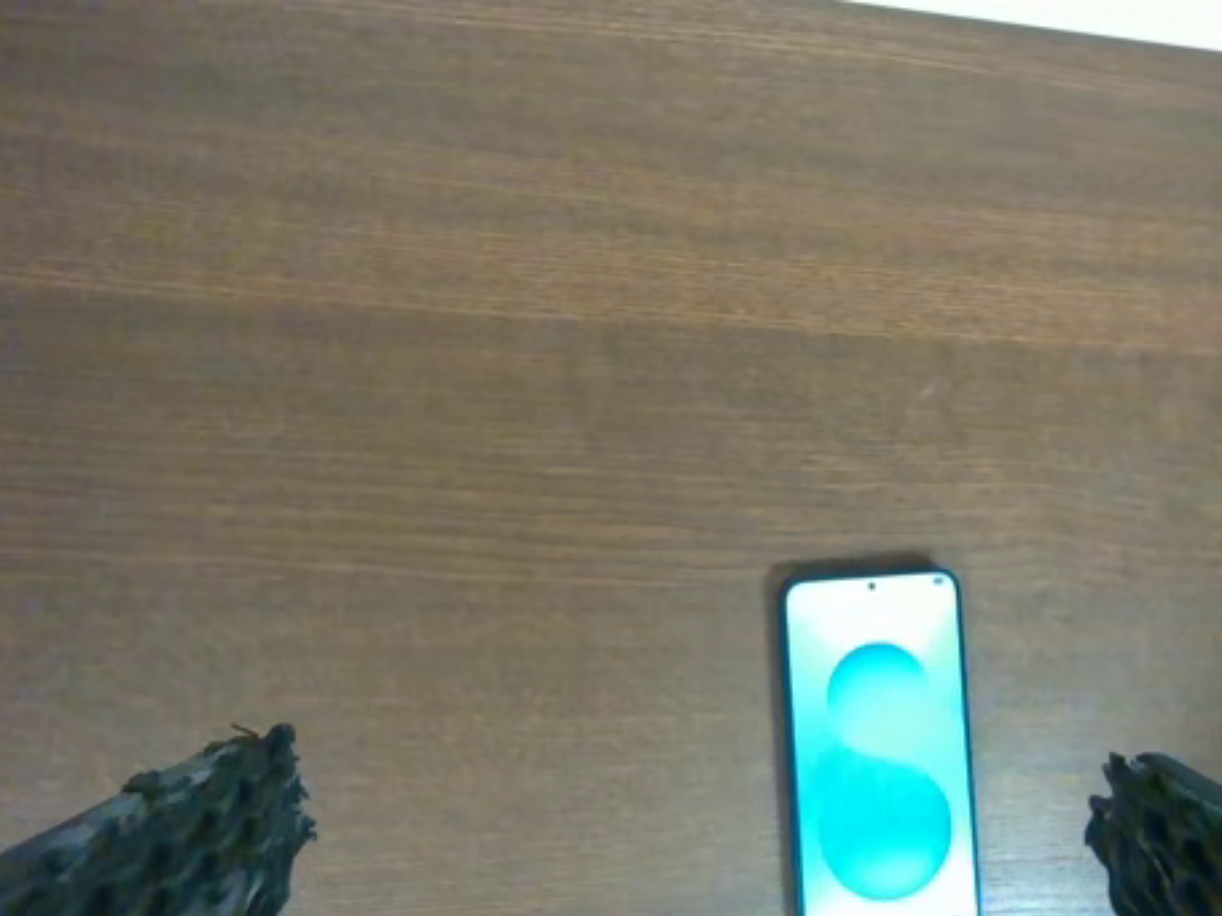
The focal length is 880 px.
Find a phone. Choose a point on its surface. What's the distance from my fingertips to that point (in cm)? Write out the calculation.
Where the fingertips would meet: at (707, 794), depth ≈ 9.5 cm
Phone: at (871, 629), depth ≈ 35.2 cm
Ahead = object depth - fingertip depth = 35.2 - 9.5 = 25.7 cm
Right of the fingertips ≈ 6.3 cm
Down from the fingertips ≈ 2.4 cm
Straight-line distance = √(ahead² + right² + down²) = √(25.7² + 6.3² + 2.4²) = 26.6 cm
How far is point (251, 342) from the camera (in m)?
0.326
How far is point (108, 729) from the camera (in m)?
0.309
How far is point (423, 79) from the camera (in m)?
0.344
